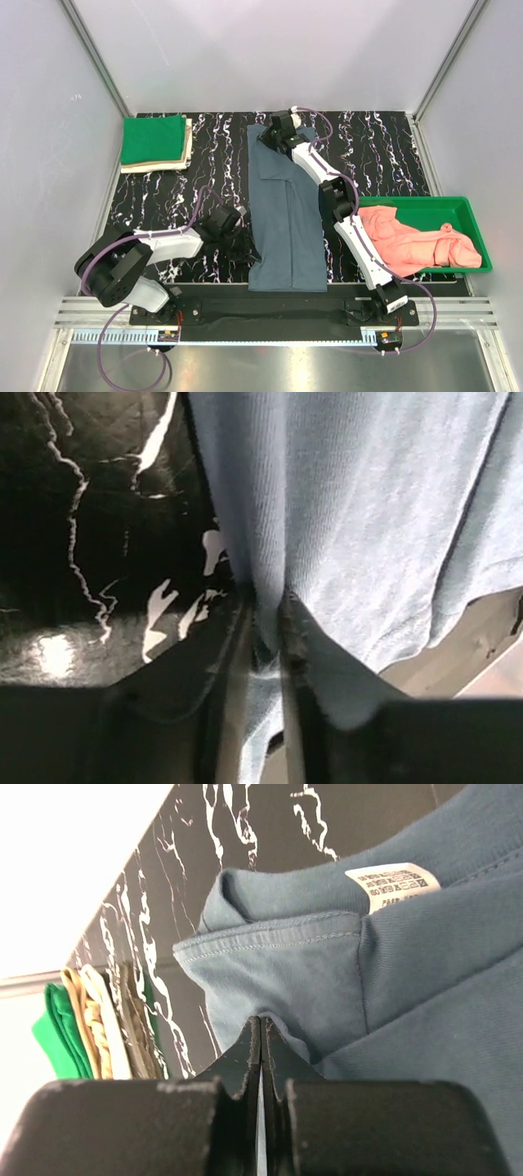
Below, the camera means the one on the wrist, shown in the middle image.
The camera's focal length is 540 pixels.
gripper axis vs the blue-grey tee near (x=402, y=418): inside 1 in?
No

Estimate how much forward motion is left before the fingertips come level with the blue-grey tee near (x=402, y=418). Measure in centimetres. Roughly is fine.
4 cm

